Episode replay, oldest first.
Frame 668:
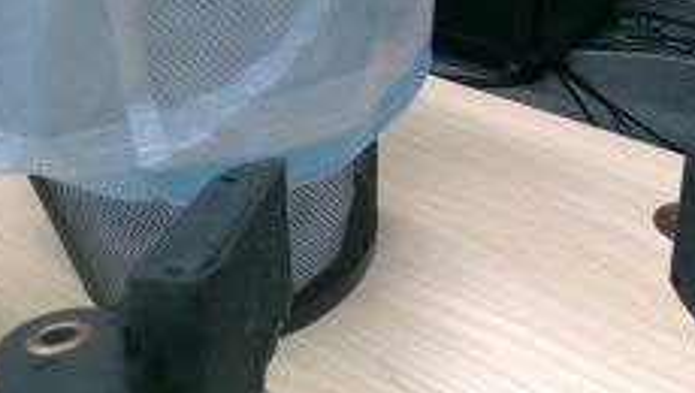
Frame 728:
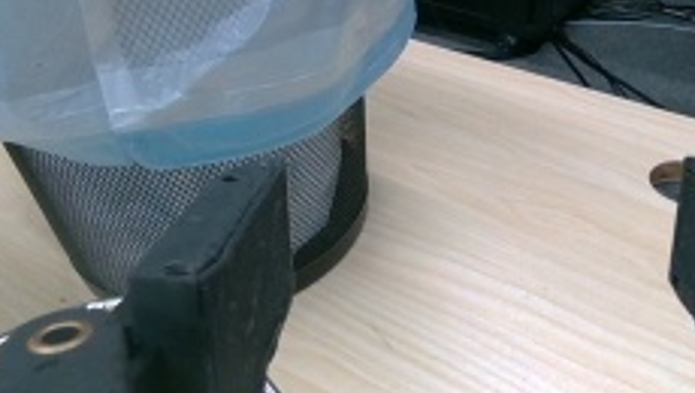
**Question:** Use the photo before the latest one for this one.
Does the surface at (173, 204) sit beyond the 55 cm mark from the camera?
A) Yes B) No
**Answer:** B

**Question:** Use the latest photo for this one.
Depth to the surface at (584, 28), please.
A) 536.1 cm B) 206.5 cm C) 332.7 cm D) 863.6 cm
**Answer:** B

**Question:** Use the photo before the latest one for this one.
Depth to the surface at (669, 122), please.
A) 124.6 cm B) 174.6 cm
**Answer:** B

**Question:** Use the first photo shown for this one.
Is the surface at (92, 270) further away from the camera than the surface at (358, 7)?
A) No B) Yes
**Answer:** B

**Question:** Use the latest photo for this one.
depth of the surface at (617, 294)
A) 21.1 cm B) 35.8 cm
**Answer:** B

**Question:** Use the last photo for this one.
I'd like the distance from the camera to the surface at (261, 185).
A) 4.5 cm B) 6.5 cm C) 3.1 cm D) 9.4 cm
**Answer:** D

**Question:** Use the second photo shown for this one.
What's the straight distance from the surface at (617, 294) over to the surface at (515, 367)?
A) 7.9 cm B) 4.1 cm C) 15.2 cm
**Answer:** A

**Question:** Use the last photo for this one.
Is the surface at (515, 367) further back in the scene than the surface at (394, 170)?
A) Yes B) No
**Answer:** B

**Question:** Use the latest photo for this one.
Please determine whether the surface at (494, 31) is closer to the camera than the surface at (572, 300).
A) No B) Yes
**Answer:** A

